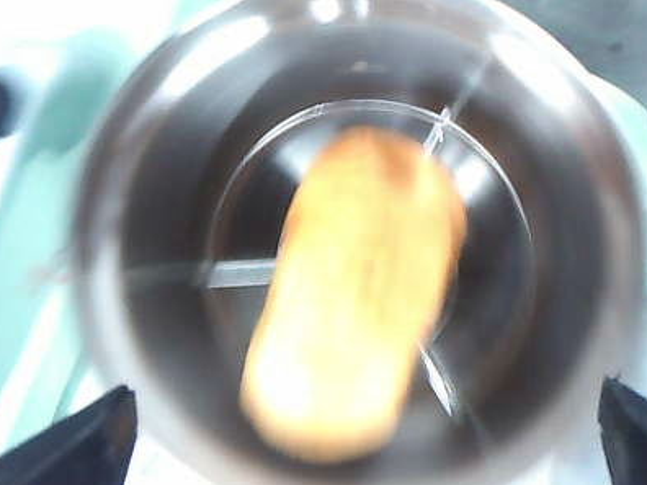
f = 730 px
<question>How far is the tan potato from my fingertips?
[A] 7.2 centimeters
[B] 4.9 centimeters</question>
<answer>A</answer>
